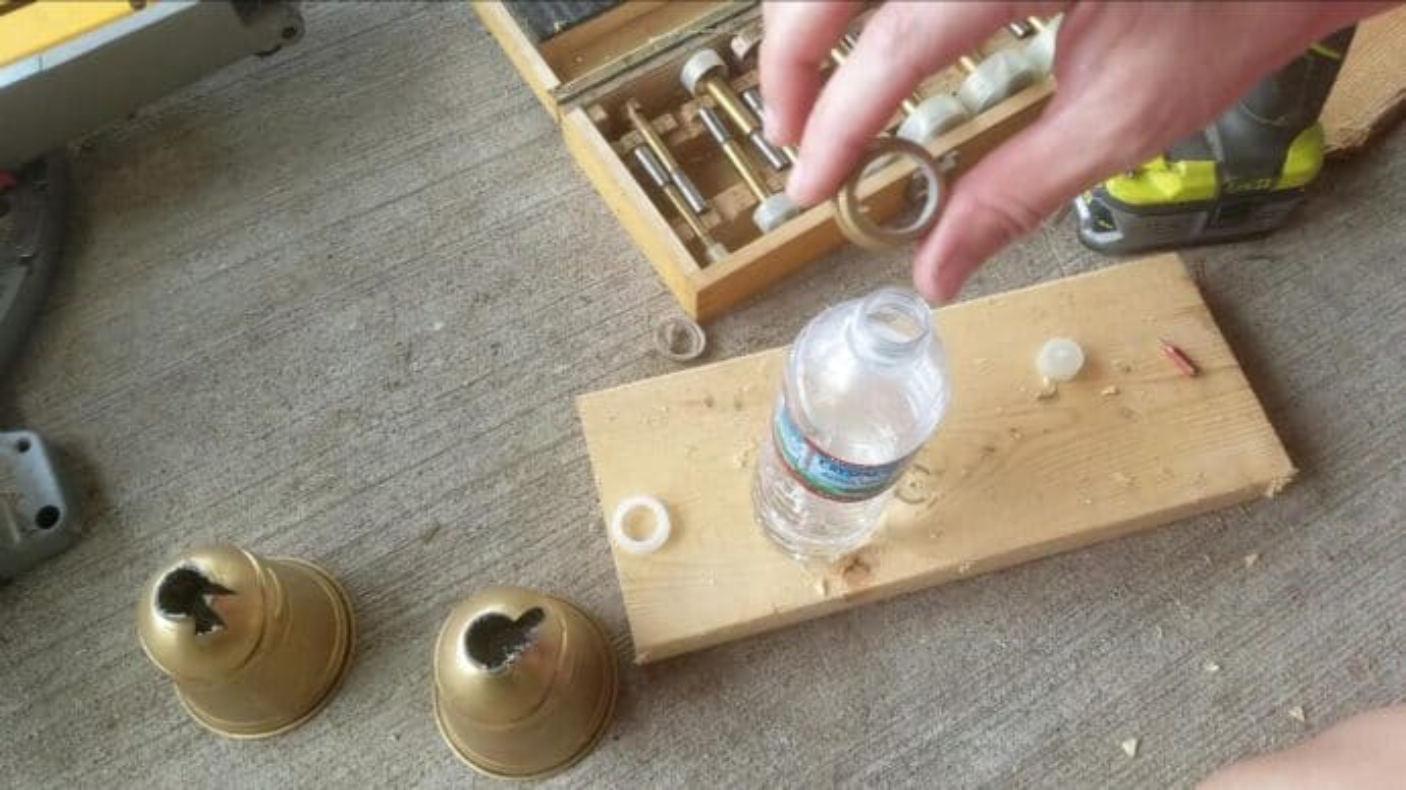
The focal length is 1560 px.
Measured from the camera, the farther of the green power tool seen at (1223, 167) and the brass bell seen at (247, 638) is the green power tool.
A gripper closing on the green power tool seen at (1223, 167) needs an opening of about 8 centimeters.
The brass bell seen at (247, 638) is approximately 12 centimeters in width.
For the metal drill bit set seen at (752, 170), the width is 15 centimeters.
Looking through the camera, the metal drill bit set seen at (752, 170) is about 106 centimeters away.
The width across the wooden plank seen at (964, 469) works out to 16 centimeters.
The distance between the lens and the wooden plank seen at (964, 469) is 97 centimeters.
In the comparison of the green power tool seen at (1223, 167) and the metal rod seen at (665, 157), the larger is the green power tool.
